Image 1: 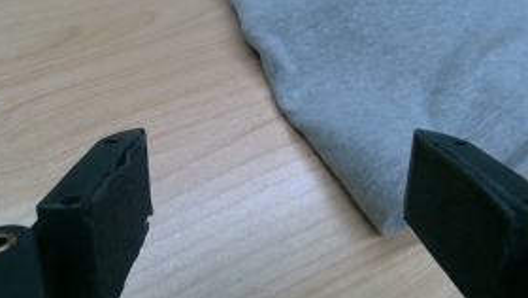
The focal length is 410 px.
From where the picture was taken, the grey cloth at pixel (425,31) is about 221 mm away.
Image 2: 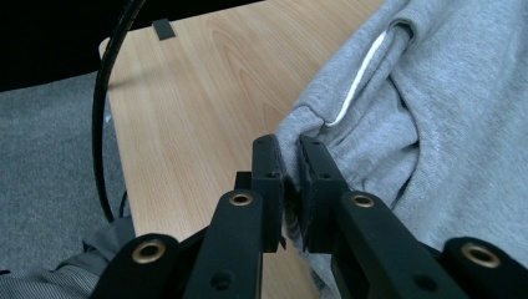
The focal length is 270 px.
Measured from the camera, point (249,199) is 73 mm away.
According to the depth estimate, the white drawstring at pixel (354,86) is 138 mm from the camera.
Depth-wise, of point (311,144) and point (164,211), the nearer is point (311,144).
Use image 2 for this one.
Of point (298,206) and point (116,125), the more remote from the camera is point (116,125).
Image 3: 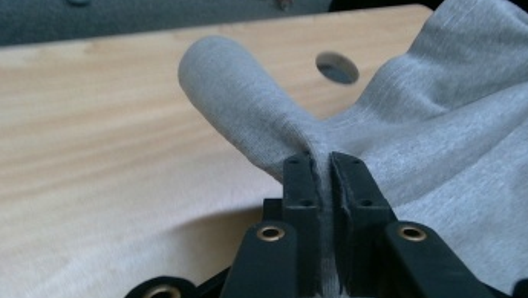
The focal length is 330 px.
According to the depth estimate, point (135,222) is 211 mm from the camera.
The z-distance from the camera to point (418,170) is 137 mm.
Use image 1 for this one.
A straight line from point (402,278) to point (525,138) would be 95 mm long.
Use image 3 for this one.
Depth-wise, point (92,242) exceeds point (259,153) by 78 mm.
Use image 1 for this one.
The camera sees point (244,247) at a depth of 151 mm.
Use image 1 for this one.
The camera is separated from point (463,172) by 80 mm.
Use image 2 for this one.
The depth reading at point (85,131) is 985 mm.
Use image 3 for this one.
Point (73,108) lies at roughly 247 mm from the camera.
